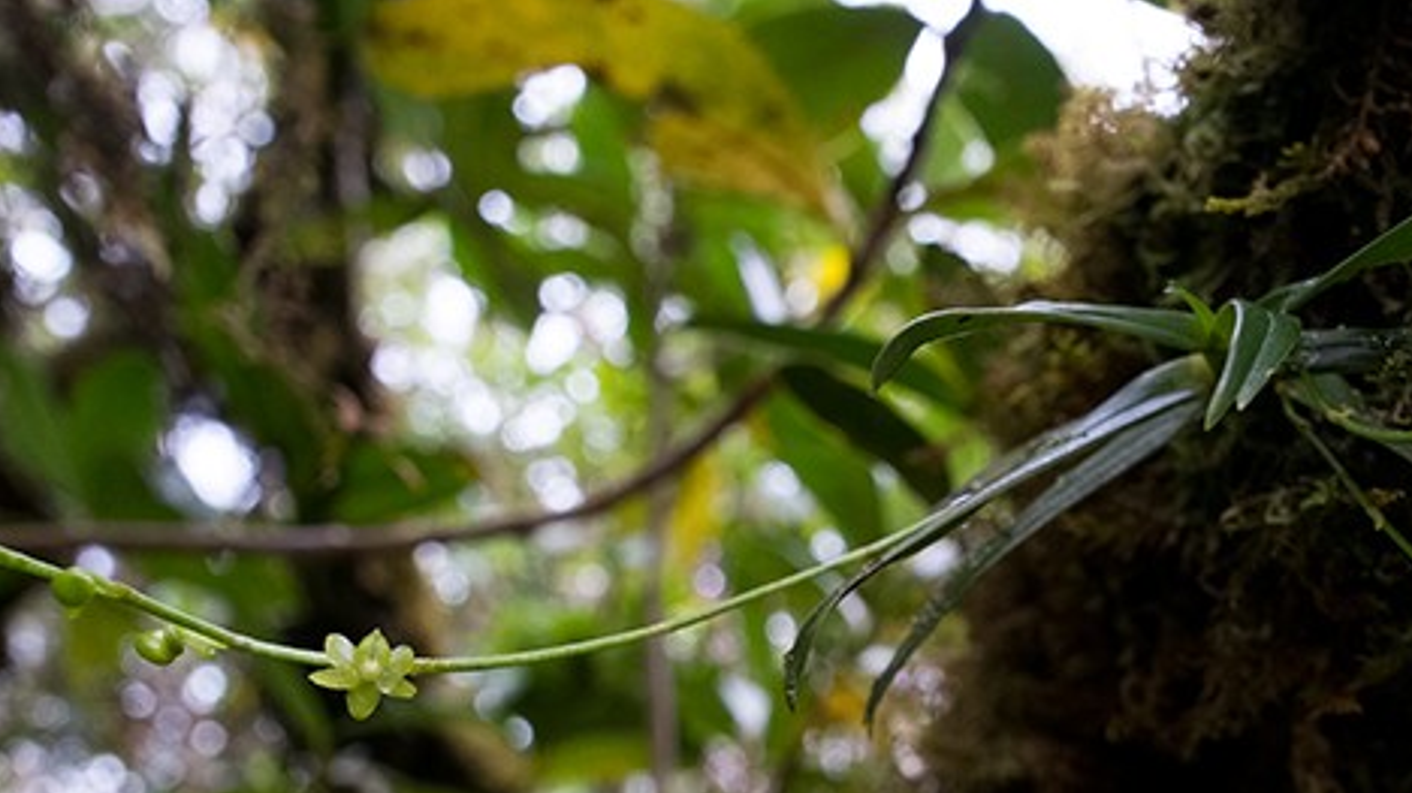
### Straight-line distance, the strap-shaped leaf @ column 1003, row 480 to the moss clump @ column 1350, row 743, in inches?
4.9 in

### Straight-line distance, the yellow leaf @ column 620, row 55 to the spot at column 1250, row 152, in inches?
8.7 in

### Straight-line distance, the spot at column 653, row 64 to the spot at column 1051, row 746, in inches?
9.1 in

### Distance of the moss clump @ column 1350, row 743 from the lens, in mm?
352 mm

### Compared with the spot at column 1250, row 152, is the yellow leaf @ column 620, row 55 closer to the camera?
no

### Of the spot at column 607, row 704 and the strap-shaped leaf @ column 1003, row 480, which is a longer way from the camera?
the spot at column 607, row 704

